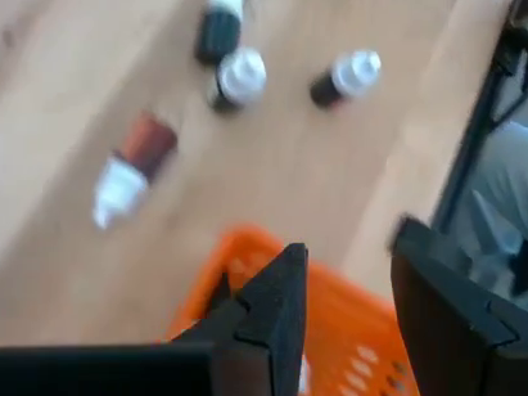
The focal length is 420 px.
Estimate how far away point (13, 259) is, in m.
0.164
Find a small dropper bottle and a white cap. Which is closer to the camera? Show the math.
Small dropper bottle: pixel (220, 30), depth ≈ 19.1 cm
White cap: pixel (122, 181), depth ≈ 16.9 cm
Depths: 16.9 < 19.1
Closer to the camera: white cap
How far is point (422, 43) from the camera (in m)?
0.266
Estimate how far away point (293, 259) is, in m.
0.094
